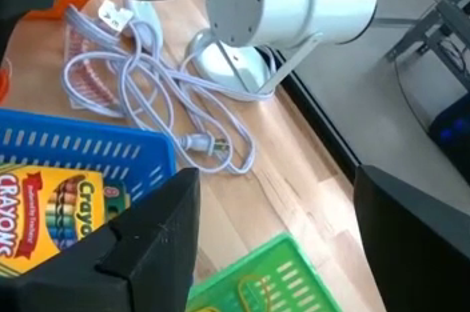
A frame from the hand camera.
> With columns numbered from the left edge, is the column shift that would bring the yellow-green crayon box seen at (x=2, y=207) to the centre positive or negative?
positive
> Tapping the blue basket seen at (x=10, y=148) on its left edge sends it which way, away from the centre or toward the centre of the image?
toward the centre
